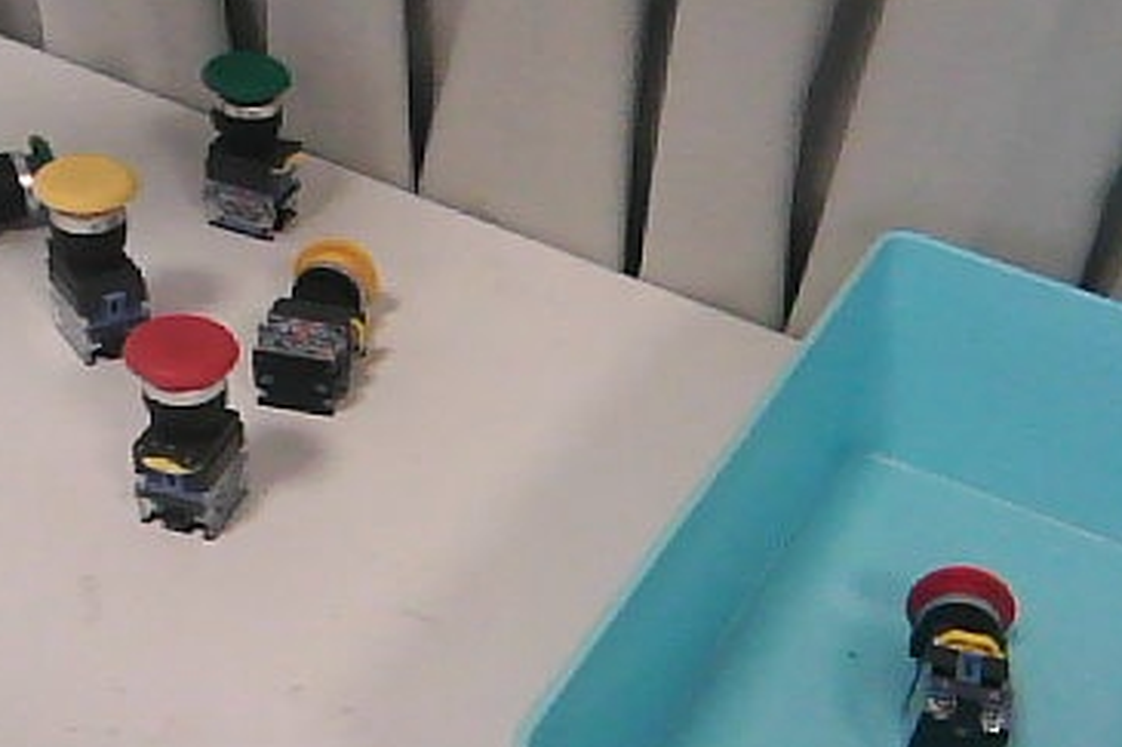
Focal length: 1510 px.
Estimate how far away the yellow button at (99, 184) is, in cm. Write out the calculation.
Real size ≈ 3.7 cm
Endpoints: (35, 184), (136, 184)
Size in pixels = 136 - 35 = 101 px
Depth = focal length * real size / size in pixels = 1510 * 3.7 / 101 = 55.3 cm
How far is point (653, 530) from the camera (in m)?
0.595
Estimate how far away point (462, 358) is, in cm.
65.9
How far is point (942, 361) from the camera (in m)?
0.601
